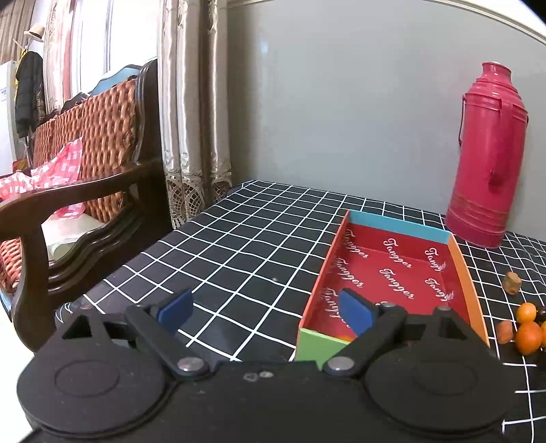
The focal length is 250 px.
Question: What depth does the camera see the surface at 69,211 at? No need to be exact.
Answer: 0.73m, roughly.

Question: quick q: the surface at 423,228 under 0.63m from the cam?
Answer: yes

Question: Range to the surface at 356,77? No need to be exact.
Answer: It's 0.48m away.

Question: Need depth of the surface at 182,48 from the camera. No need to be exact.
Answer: I'd say 0.46m.

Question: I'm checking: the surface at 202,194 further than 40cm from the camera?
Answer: yes

